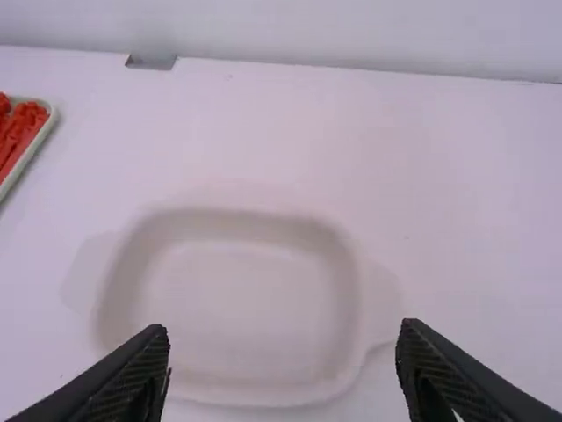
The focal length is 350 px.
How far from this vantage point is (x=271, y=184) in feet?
1.14

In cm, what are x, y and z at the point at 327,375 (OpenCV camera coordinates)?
(3.1, 10.8, 23.1)

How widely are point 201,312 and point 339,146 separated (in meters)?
0.23

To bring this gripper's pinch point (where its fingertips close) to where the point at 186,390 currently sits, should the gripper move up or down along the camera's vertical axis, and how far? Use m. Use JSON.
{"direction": "down", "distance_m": 0.076}

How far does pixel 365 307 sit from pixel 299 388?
6.9 centimetres

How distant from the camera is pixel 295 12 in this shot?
1.410 feet

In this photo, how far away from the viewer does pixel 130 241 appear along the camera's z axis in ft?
0.88

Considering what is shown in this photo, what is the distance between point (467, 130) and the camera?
40.2 centimetres

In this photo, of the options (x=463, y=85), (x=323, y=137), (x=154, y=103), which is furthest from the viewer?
(x=463, y=85)

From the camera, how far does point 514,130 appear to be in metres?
0.40

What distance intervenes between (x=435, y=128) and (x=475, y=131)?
0.05 metres

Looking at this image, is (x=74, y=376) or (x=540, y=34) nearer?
(x=74, y=376)

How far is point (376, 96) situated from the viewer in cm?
43.3

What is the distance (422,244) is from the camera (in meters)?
0.31

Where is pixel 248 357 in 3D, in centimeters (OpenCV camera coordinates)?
(-2.4, 10.5, 25.3)

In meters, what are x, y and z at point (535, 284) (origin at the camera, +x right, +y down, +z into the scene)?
(0.219, 0.060, 0.295)

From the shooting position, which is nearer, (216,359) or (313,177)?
(216,359)

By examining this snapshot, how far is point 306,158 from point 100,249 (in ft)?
0.72

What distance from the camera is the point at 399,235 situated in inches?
12.55

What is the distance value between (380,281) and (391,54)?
1.076ft

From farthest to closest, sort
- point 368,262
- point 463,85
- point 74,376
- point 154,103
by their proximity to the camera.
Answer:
point 463,85
point 154,103
point 368,262
point 74,376

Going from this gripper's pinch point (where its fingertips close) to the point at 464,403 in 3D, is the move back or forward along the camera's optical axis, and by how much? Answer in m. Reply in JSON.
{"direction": "back", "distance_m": 0.033}

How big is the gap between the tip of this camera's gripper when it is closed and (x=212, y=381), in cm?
17.6

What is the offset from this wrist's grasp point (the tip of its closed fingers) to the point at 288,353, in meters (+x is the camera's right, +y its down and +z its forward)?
(0.004, 0.068, 0.160)

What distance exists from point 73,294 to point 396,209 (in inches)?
11.63

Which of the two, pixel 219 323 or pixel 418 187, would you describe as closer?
pixel 219 323

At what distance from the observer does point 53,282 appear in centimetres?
28.4
